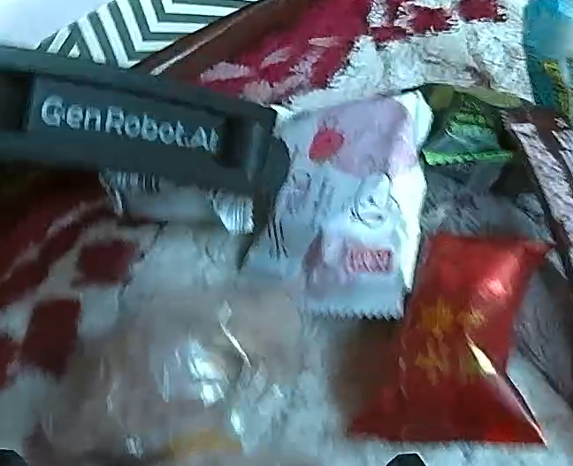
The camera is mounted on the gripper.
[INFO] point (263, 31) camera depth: 28.9cm
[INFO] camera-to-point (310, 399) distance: 15.1cm
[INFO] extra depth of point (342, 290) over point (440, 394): 3.1cm
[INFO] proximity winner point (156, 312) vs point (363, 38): Point (156, 312)
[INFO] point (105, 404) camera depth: 15.7cm
